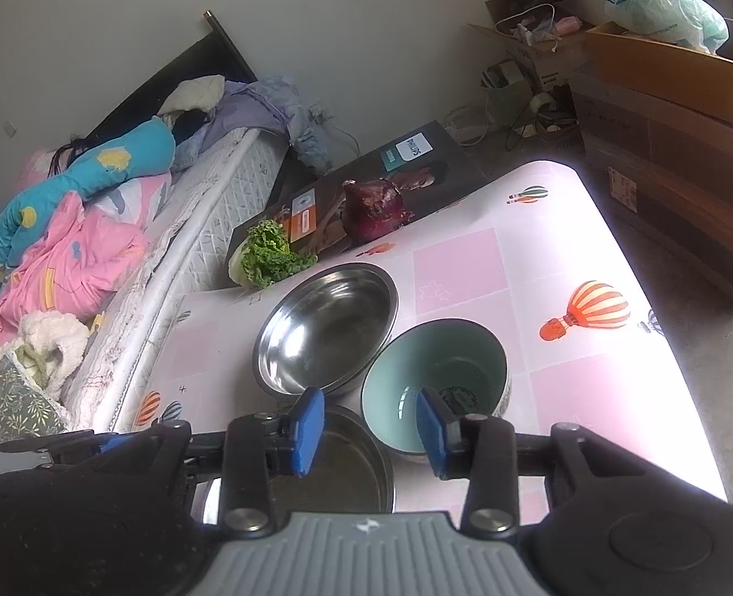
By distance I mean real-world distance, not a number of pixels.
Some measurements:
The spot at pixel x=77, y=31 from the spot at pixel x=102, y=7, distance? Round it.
19 cm
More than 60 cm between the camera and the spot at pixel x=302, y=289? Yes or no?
No
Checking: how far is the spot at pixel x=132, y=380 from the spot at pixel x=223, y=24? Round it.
155 cm
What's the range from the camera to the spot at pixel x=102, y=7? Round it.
130 cm
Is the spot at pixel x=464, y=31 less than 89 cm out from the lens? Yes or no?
No
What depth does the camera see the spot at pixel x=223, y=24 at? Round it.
145 cm
